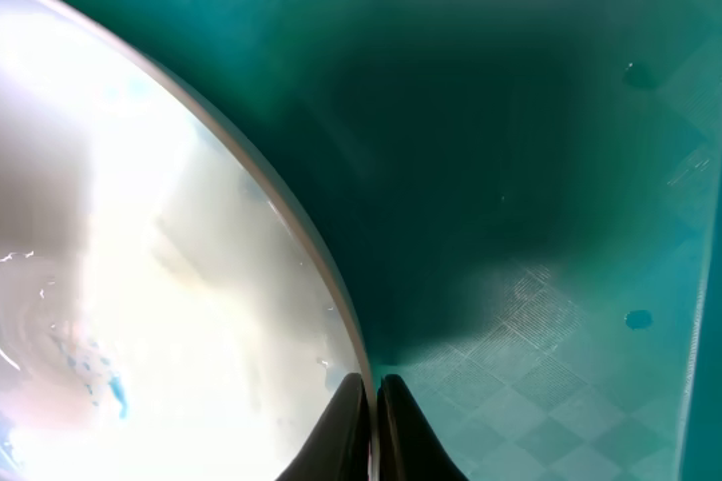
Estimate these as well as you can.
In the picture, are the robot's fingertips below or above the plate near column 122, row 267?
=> below
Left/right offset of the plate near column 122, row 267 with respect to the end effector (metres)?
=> left by 0.062 m
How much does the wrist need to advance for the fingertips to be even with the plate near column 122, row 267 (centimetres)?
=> 2.2 cm
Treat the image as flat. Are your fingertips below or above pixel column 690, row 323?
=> below
